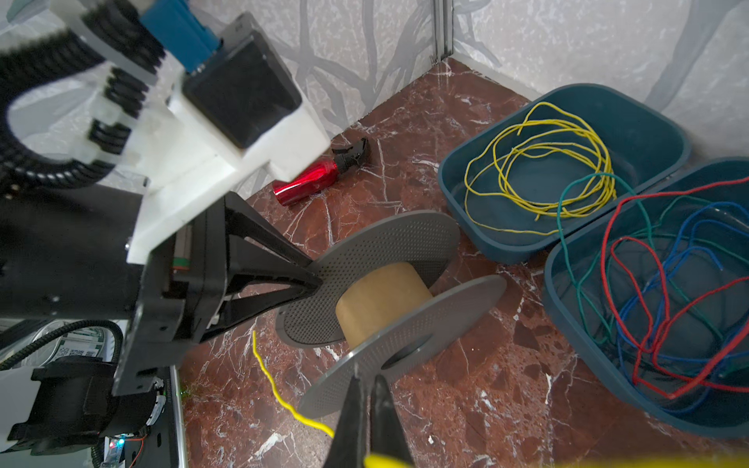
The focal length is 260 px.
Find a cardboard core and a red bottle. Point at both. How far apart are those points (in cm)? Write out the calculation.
Cardboard core: pixel (391, 291), depth ≈ 21.7 cm
Red bottle: pixel (321, 174), depth ≈ 46.3 cm
Offset across the image ≈ 17.4 cm
Depth offset = 46.3 − 21.7 = 24.6 cm
Straight-line distance = √(offset across the image² + depth offset²) = √(17.4² + 24.6²) = 30.1 cm
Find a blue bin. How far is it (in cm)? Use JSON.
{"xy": [648, 147], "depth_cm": 31.3}
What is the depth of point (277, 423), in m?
0.33
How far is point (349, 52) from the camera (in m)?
0.52
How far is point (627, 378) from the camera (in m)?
0.24
